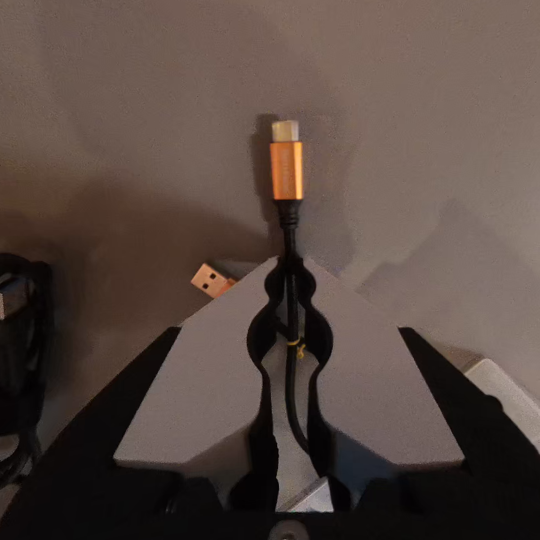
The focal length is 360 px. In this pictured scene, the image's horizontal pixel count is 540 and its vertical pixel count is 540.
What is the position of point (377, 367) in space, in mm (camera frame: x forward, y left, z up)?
(81, -25, -23)

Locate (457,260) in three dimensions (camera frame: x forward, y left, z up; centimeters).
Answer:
(15.1, -8.1, 0.4)

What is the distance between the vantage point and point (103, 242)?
0.16 metres

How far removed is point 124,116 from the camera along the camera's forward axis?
5.51 inches

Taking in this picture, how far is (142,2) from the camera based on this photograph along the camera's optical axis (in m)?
0.13

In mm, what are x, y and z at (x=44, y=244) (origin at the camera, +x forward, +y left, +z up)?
(161, 94, 10)

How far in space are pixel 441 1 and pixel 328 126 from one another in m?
0.05

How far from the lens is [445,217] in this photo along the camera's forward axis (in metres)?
0.14

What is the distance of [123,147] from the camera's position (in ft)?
0.47

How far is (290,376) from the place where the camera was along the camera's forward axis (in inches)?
6.64

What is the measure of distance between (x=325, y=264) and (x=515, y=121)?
0.09 meters

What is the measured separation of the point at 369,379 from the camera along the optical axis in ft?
0.26

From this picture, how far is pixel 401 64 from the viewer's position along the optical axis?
12.7 cm

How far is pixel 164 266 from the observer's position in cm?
16.1
